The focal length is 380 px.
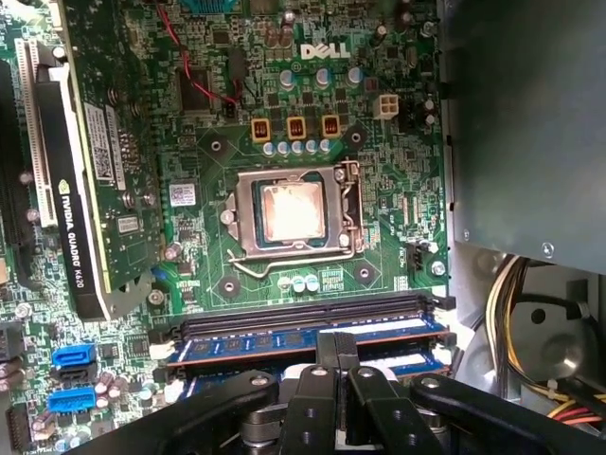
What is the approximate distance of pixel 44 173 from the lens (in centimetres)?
17.6

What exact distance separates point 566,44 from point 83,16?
0.560ft

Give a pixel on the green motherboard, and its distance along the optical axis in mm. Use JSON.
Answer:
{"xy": [380, 190], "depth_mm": 208}

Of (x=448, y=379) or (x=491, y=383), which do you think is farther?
(x=491, y=383)

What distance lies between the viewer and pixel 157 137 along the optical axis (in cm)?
19.3

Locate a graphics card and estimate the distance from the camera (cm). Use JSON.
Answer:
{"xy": [72, 218], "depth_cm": 12.6}

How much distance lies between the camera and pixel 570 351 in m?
0.243

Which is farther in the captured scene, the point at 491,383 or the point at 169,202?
the point at 491,383

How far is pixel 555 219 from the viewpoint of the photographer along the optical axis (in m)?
0.144

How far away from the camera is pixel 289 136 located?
193mm

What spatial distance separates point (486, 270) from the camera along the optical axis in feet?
0.754

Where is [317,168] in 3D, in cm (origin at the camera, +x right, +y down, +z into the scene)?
(0.7, -3.3, 19.9)

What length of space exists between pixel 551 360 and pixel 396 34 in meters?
0.225

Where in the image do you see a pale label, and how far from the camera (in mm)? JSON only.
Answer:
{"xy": [404, 361], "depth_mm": 193}

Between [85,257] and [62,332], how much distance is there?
0.098 metres

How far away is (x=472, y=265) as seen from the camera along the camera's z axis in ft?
0.750

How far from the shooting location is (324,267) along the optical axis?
20.8 centimetres

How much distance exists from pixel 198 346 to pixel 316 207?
9.4cm

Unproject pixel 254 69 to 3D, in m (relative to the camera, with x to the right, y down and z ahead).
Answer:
(-0.026, -0.085, 0.195)

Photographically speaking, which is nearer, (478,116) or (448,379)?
(448,379)
